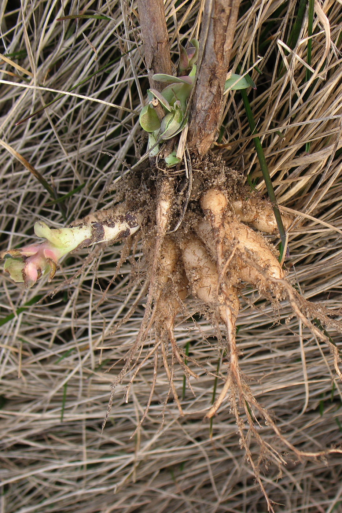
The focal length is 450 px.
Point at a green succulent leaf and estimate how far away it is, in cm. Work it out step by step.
Location: (171, 124)
Edge pixels: (162, 138), (180, 107)
Apparent size = √((180 − 162)² + (138 − 107)²) = 36 px
Physical size ≈ 1.9 cm
Depth = focal length × physical size ÷ apparent size = 450 × 1.9 ÷ 36 = 23.8 cm
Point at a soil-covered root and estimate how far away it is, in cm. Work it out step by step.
Location: (239, 244)
Edge pixels: (201, 199), (280, 296)
Apparent size = √((280 − 201)² + (296 − 199)²) = 125 px
Physical size ≈ 7.2 cm
Depth = focal length × physical size ÷ apparent size = 450 × 7.2 ÷ 125 = 25.9 cm
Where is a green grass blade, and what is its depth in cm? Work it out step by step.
Location: (265, 170)
Edge pixels: (243, 90), (282, 255)
Apparent size = √((282 − 243)² + (255 − 90)²) = 170 px
Physical size ≈ 10.1 cm
Depth = focal length × physical size ÷ apparent size = 450 × 10.1 ÷ 170 = 26.7 cm
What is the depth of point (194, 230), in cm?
27.0
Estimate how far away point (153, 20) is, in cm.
23.1
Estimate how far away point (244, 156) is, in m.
0.294
